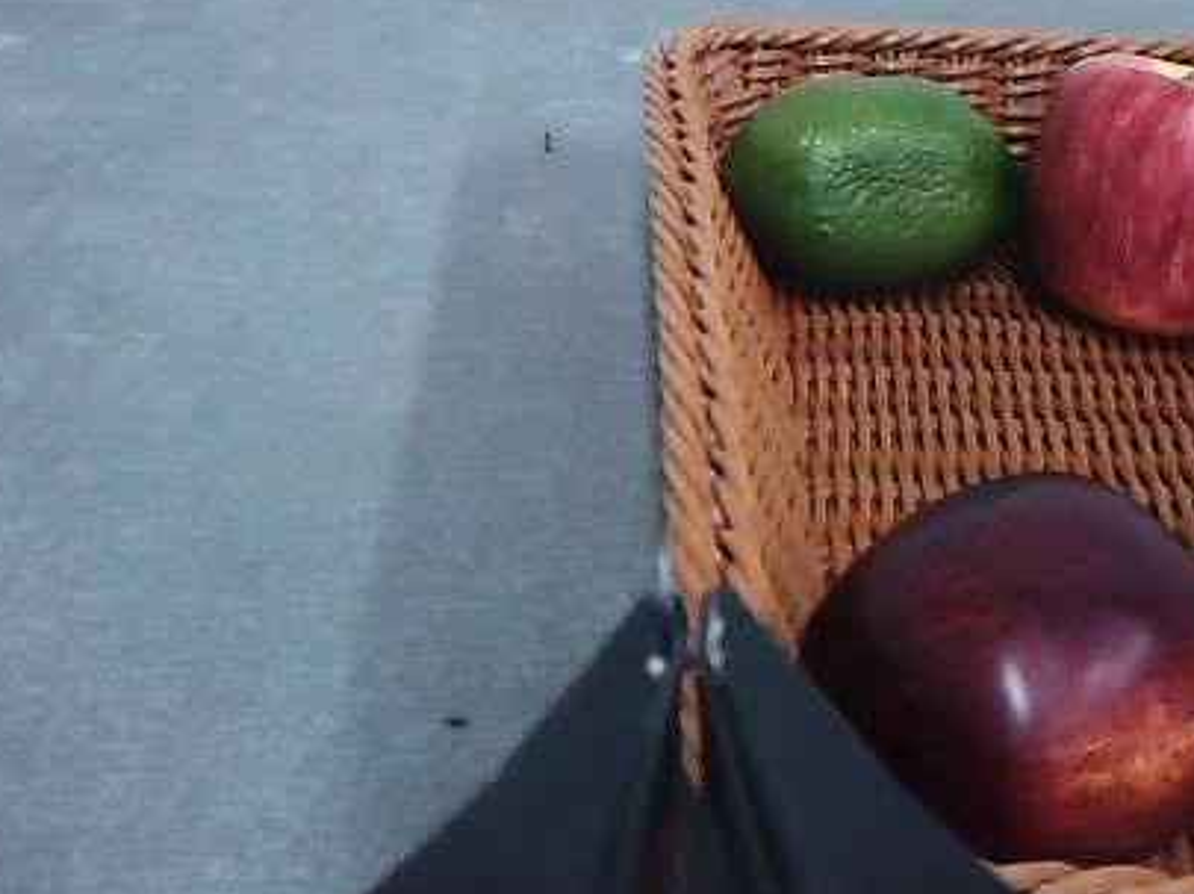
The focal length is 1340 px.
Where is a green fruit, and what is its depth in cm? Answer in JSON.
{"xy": [862, 178], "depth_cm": 34.0}
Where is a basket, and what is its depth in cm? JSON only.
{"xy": [824, 414], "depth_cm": 32.6}
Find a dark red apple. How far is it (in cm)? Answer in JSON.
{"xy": [1027, 647], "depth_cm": 19.2}
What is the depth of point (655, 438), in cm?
33.0
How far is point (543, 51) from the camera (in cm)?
53.4
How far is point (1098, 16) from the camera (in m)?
0.610
